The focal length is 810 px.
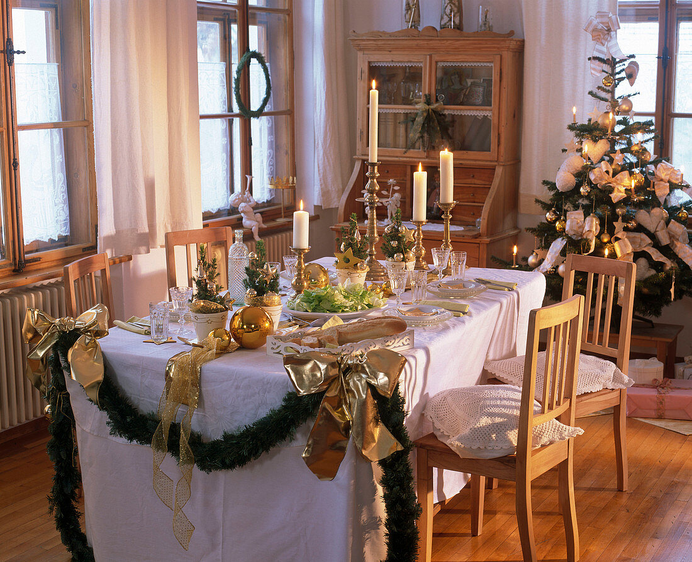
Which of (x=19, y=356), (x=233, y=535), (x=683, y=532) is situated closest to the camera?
(x=233, y=535)

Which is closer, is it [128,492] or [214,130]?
[128,492]

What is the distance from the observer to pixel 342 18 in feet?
16.5

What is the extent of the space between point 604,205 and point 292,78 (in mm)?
2085

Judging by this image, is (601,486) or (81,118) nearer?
(601,486)

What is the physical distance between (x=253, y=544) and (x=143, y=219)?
1.87 metres

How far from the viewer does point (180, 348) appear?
2.19 metres

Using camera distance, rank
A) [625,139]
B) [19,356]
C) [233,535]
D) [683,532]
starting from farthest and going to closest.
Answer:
1. [625,139]
2. [19,356]
3. [683,532]
4. [233,535]

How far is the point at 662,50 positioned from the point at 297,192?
7.35 feet

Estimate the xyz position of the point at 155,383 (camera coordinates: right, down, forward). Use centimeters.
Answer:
(-50, 27, 214)

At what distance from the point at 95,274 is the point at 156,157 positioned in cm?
60

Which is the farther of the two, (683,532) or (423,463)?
(683,532)

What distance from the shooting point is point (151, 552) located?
7.36 feet

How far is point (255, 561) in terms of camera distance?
2.11 metres

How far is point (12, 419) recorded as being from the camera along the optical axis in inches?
130

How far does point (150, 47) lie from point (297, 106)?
154cm

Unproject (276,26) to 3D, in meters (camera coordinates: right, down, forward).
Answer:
(-0.41, -1.51, 4.83)

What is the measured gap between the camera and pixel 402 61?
4617mm

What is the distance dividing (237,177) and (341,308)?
241 cm

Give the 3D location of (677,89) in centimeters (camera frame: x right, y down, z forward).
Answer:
(178, -103, 436)

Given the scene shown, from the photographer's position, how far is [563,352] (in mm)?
2297

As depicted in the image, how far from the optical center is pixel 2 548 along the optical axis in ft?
8.47

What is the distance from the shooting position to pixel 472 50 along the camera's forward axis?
440 centimetres
